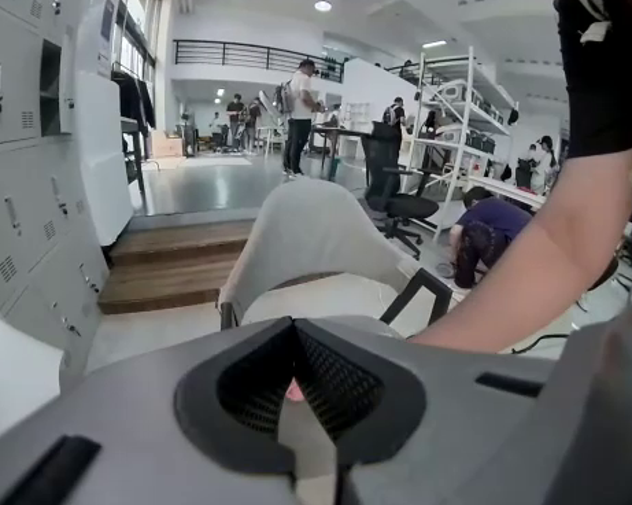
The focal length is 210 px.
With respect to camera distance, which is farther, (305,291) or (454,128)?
(454,128)

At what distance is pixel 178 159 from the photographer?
11.180 ft

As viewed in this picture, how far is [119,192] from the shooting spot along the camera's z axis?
98.1 cm

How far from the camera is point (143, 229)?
4.126 ft

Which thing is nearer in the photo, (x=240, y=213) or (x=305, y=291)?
(x=305, y=291)

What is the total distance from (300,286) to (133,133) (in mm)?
2225

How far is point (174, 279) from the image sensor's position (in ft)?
3.461

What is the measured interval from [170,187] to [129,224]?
36.10 inches

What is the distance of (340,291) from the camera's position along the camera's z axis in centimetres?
138.8

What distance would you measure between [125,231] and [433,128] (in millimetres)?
3229

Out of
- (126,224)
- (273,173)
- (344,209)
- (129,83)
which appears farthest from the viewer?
(273,173)

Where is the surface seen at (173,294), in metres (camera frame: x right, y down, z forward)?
(-0.759, 0.252, 0.969)

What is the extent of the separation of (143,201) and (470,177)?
10.265 feet

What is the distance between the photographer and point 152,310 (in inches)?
37.07

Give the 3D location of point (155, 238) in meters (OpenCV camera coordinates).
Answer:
(-1.127, -0.068, 1.205)

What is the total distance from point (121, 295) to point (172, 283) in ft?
0.988

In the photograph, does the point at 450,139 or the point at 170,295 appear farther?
the point at 450,139

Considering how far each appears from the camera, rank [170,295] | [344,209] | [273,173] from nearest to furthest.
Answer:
[344,209] < [170,295] < [273,173]

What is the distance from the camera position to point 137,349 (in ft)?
2.462

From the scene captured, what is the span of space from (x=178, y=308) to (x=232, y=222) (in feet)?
2.648

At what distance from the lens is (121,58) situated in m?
1.409

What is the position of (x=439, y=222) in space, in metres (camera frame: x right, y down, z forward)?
(1.329, -0.280, 2.077)

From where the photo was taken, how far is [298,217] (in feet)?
1.748
